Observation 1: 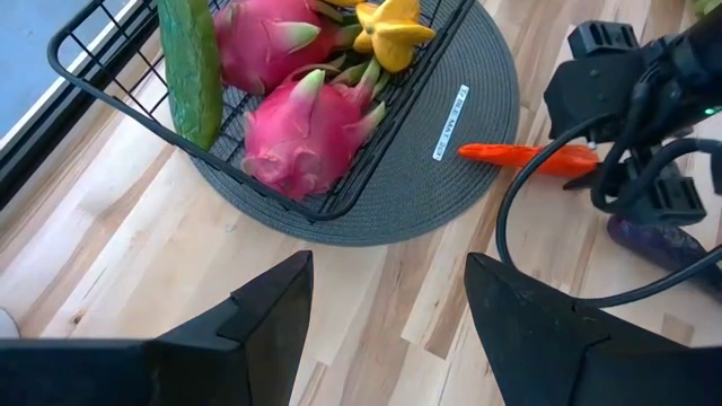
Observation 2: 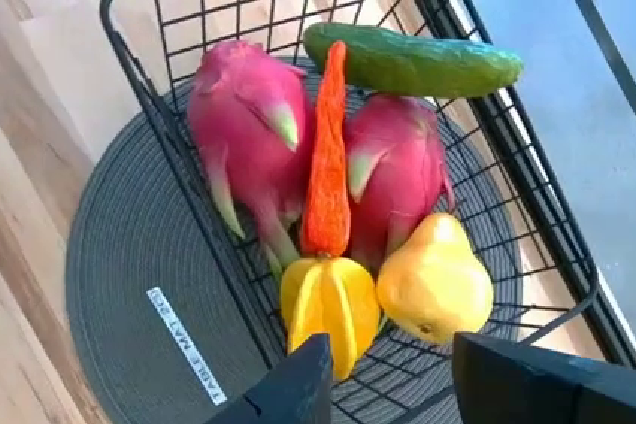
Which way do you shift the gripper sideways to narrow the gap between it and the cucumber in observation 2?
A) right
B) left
A

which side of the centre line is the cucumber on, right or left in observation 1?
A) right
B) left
B

